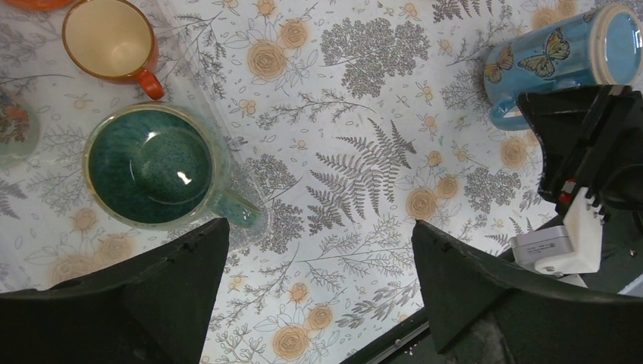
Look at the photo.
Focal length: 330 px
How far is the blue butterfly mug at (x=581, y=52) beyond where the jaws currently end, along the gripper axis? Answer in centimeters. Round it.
20 cm more.
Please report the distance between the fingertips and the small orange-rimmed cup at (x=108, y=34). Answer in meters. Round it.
The gap is 0.24 m.
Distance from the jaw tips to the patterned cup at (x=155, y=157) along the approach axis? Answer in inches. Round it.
Roughly 5 in.
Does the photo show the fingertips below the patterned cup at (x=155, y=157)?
Yes.
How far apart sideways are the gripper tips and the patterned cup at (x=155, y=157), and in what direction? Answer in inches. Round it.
About 6 in to the left, I think.
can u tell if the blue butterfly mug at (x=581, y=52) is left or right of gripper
From what I can see, right.
